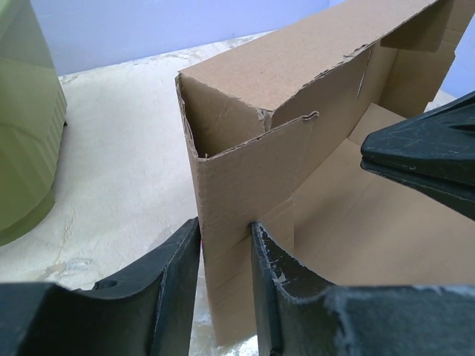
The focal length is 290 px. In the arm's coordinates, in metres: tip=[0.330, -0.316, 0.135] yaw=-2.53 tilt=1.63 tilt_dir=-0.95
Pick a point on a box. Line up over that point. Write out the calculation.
Box: pixel (345, 230)
Going straight down, the gripper lands at: (226, 314)
Offset right in the image ≈ 0.116 m
Offset up in the image ≈ 0.082 m
Image right, in the arm's axes = (cos(yaw), sin(yaw)) = (cos(-2.53), sin(-2.53)) = (-0.819, -0.574)
Image up, in the arm's axes = (-sin(yaw), cos(yaw)) = (0.574, -0.819)
Move = offset right · image right + offset up · image up = 0.116 · (-0.819, -0.574) + 0.082 · (0.574, -0.819) = (-0.048, -0.134) m
Goal = tip + move = (0.330, -0.316) + (-0.048, -0.134) = (0.282, -0.450) m
Length of the move = √((-0.048)² + (-0.134)²) = 0.142 m
Already lined up (within 0.02 m)? 0.142 ≥ 0.02, so no
